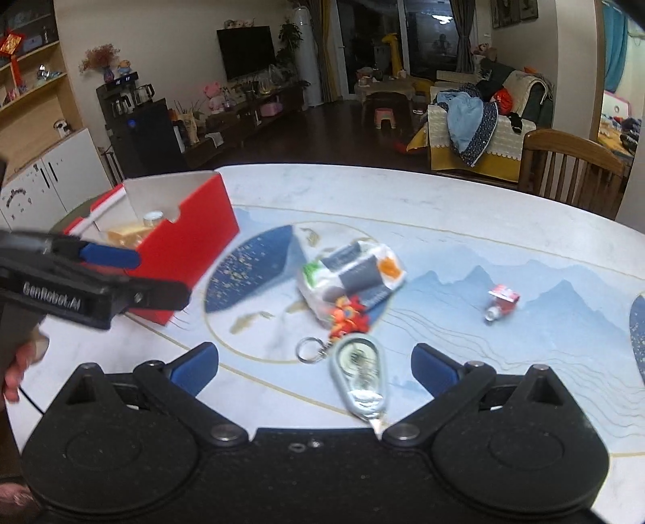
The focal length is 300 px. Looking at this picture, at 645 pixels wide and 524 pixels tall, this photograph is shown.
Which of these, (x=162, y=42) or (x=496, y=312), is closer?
(x=496, y=312)

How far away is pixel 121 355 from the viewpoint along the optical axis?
324 millimetres

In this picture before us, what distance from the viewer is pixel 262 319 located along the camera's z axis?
1.122 feet

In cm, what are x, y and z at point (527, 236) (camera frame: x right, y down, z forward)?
(32.7, -6.2, 38.1)

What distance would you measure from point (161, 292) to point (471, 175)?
79.52 inches

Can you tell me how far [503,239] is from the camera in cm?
38.1

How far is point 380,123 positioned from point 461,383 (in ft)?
11.482

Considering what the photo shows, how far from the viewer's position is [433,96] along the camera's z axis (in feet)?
6.576

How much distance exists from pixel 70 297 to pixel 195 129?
9.523ft

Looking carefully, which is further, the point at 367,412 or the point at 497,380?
the point at 367,412

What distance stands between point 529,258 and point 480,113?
1.490 meters

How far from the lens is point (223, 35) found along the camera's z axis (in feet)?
8.329

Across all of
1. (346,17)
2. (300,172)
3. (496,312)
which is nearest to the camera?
(496,312)

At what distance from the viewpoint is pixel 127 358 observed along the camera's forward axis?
318 mm

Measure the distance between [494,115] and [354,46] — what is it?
11.697ft

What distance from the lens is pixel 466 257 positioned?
1.204ft

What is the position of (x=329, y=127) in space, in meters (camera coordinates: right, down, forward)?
(0.148, -1.743, 3.239)

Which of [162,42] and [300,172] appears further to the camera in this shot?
[162,42]

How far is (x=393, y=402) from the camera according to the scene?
0.247 m

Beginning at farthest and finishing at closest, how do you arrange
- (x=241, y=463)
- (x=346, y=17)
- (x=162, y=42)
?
(x=346, y=17) → (x=162, y=42) → (x=241, y=463)

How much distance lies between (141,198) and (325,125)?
10.808 feet

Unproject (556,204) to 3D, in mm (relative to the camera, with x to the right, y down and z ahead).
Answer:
(464, -139, 432)

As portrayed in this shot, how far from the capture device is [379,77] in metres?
3.326
